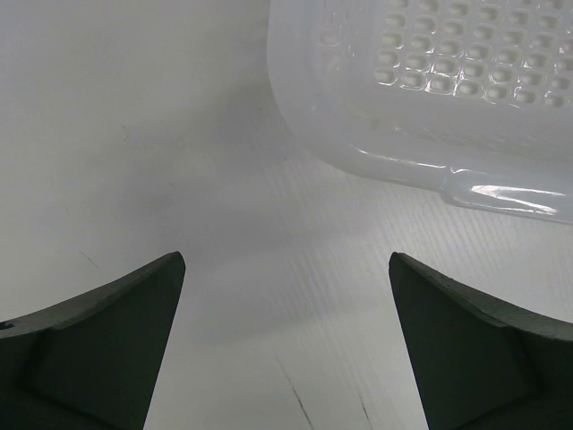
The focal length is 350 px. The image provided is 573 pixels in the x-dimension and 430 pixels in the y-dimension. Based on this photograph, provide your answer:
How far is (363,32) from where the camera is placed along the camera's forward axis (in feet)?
0.63

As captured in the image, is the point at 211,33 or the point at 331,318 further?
the point at 331,318

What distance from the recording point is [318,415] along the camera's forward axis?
245 mm

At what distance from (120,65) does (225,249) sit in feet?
0.41

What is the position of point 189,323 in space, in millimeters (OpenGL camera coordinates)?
(-67, -70, -237)

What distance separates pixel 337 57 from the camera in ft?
0.64

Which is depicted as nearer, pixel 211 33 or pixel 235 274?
pixel 211 33

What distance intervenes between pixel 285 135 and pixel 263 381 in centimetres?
16.6

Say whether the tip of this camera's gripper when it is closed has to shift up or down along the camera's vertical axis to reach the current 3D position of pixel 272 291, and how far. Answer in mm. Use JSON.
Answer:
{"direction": "down", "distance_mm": 29}

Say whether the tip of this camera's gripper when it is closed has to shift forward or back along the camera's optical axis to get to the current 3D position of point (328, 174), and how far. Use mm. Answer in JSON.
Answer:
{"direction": "forward", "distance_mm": 59}

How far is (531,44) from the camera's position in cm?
18.6

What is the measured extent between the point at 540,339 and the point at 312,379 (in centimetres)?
20.0

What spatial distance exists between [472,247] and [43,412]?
0.708ft

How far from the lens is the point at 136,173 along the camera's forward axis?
21.7 cm

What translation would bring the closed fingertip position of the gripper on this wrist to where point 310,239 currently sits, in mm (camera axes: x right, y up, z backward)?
(15, 5, -69)

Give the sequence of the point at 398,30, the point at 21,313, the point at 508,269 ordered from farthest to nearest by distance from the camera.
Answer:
the point at 21,313
the point at 508,269
the point at 398,30

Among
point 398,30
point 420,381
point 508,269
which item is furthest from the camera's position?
point 508,269

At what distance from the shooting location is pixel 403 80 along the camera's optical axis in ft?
0.64

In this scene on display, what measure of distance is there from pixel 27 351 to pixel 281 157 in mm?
164

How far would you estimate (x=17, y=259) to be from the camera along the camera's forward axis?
0.772 ft

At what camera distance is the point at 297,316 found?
0.754 ft

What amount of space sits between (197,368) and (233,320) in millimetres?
47

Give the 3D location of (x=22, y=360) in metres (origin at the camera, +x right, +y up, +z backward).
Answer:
(-0.047, -0.025, -0.062)

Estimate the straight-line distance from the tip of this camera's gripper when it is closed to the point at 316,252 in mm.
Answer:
73

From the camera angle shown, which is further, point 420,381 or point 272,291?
point 272,291

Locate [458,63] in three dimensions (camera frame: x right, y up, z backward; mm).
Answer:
(93, 86, -191)

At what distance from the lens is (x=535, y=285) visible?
0.21m
